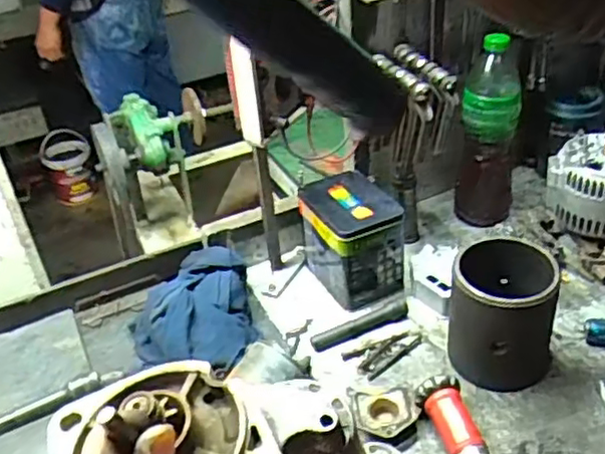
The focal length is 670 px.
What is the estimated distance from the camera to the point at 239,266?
2.978ft

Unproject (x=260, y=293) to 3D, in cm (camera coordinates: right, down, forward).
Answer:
(-5.8, 9.2, 92.3)

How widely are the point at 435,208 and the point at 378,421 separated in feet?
1.439

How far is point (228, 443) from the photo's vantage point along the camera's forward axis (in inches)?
13.72

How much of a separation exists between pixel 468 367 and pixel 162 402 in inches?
18.70

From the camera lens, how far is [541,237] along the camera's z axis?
2.912 ft

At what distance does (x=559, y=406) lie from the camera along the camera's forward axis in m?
0.720

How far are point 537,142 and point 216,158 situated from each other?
71.5 centimetres

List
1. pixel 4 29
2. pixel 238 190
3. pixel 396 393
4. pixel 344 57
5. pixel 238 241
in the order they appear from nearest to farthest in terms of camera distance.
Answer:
pixel 344 57 < pixel 396 393 < pixel 238 241 < pixel 238 190 < pixel 4 29

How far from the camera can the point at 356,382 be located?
765 millimetres

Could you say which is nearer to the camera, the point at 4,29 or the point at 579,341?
the point at 579,341

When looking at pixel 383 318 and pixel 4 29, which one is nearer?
pixel 383 318

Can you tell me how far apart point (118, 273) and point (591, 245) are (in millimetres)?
660

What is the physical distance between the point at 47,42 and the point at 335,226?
6.939 ft

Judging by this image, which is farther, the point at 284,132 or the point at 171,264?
the point at 171,264

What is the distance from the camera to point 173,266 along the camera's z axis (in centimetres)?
100.0

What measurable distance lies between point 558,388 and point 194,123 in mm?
760

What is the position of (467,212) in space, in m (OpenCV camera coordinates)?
(0.247, -0.022, 0.994)

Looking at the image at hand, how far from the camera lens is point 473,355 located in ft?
2.362

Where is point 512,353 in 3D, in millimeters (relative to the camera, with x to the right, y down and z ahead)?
(225, 135, 709)

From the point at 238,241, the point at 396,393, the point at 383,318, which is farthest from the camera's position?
the point at 238,241

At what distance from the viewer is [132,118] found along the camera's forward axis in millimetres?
1170

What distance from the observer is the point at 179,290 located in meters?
0.854
